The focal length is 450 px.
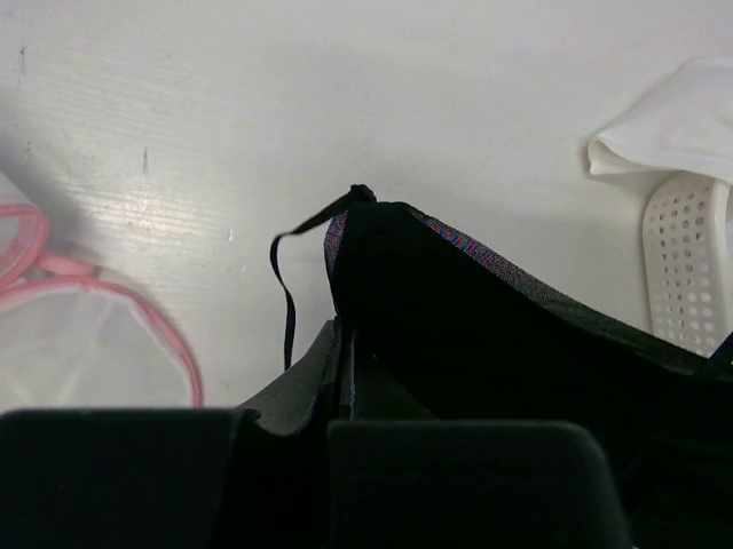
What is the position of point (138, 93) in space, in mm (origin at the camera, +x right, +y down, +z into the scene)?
(-143, -116, 280)

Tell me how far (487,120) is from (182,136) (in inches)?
8.93

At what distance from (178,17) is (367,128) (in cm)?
14.1

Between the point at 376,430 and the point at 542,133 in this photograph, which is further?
the point at 542,133

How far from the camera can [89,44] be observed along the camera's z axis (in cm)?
27.1

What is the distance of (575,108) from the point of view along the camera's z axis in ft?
1.240

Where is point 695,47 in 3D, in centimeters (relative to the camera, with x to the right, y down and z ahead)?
(31.0, -21.6, 41.5)

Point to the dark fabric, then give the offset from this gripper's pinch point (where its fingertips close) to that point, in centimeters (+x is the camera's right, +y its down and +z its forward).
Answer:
[481,321], offset (5.2, 0.0, 2.7)

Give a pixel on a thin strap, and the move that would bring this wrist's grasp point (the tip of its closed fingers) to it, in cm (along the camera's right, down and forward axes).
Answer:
[283, 287], offset (-5.0, -1.1, 16.0)

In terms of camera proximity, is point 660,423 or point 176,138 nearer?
point 660,423

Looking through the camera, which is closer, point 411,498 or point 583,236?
point 411,498

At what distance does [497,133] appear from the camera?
14.03 inches

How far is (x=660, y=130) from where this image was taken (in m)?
0.336

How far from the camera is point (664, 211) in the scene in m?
0.367

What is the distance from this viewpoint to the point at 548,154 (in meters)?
0.371

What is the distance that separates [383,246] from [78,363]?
22.2 cm

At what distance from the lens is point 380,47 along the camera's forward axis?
0.326 meters

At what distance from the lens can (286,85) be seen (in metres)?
0.307

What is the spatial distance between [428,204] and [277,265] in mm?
123
